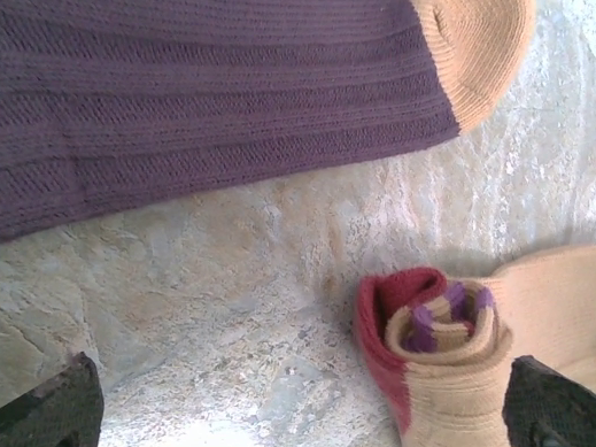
Relative to the camera, the spot at (x=349, y=72) sits at a depth of 5 in.
Comparing the spot at (x=479, y=86) with the spot at (x=283, y=31), the object at greater depth is the spot at (x=479, y=86).
The estimated distance from the spot at (x=56, y=9) to the spot at (x=283, y=31) is 2 in.
